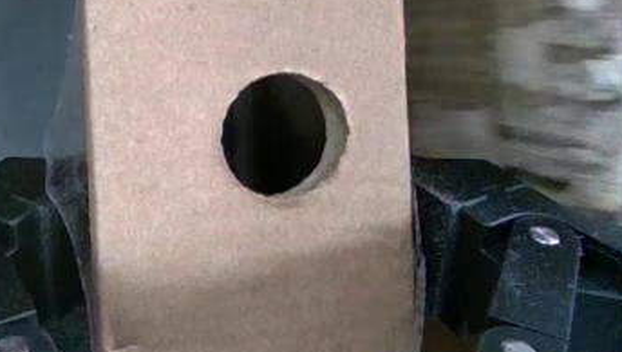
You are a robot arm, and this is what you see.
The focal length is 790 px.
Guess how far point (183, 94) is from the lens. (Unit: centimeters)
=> 11.5 cm or so.
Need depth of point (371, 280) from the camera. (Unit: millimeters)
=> Looks like 127 mm.
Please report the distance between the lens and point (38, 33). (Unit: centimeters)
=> I'd say 31.6 cm.
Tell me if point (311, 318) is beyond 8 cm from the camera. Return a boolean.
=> True
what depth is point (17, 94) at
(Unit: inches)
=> Roughly 12.6 in from the viewpoint.
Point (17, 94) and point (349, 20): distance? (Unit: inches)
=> ~9.3 in
